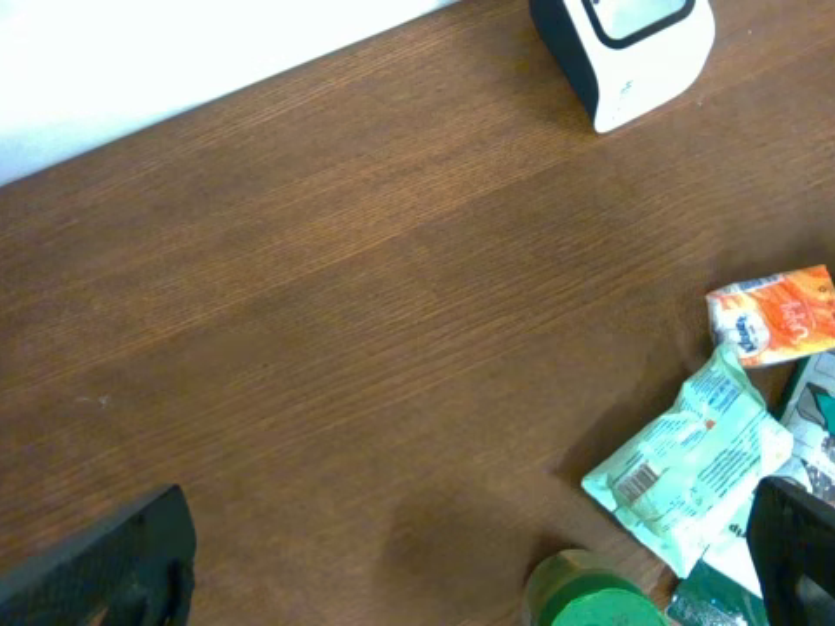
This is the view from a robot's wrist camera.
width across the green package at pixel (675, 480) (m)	0.067
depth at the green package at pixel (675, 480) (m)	0.340
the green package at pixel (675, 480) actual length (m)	0.112
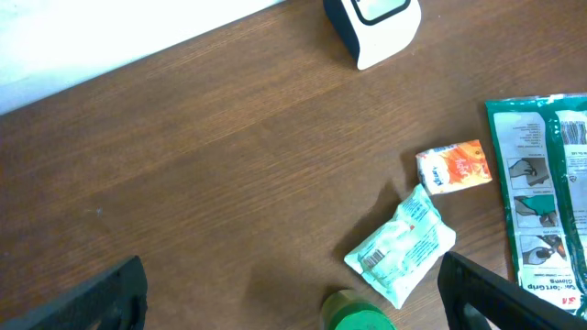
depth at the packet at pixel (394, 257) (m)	0.340
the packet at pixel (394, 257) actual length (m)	0.112
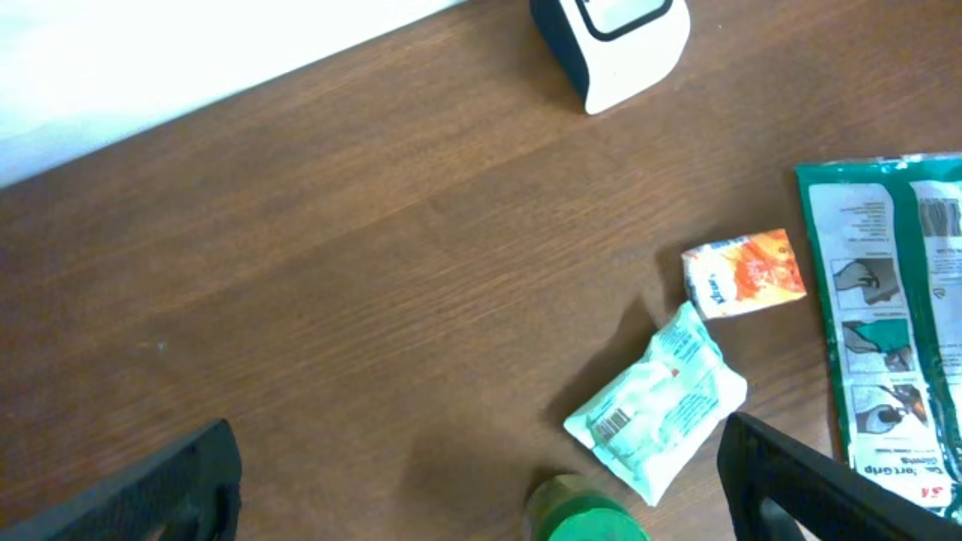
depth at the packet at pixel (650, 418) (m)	0.340
